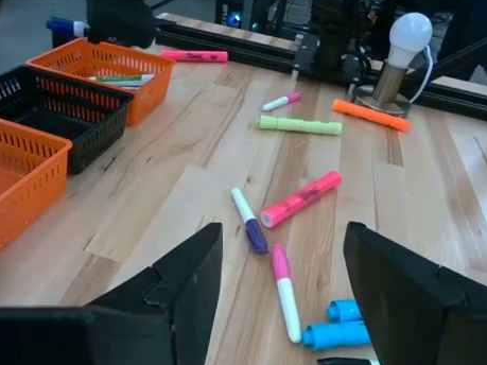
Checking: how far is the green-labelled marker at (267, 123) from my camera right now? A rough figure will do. 48 centimeters
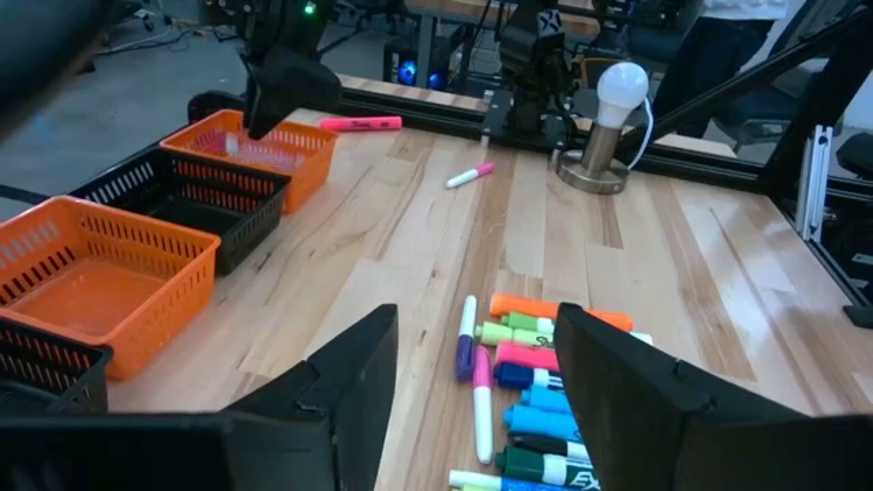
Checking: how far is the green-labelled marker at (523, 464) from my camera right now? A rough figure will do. 27 centimeters
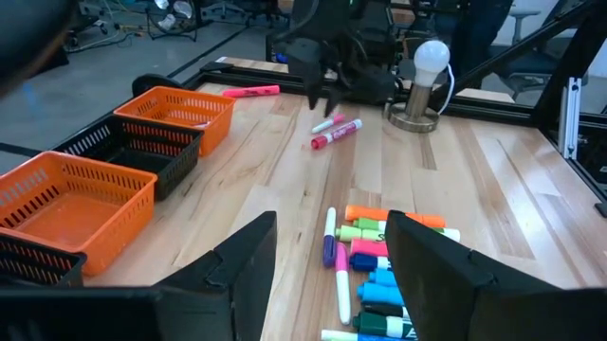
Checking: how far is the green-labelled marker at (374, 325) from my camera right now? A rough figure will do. 26 centimeters
